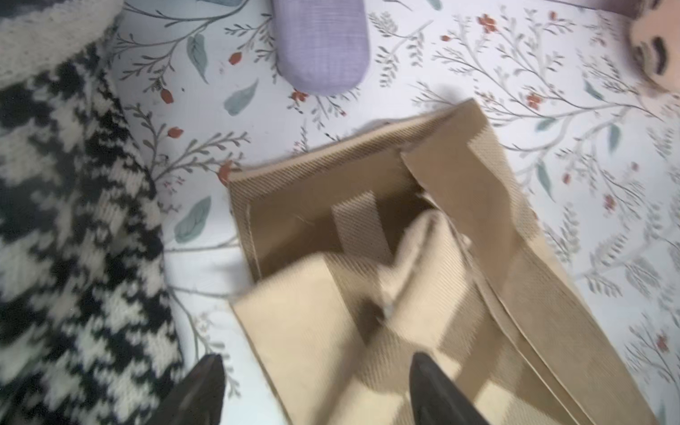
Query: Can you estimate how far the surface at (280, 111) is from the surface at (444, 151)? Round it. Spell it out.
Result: twelve centimetres
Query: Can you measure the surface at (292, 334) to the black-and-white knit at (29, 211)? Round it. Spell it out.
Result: thirteen centimetres
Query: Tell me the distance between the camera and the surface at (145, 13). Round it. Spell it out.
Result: eighteen centimetres
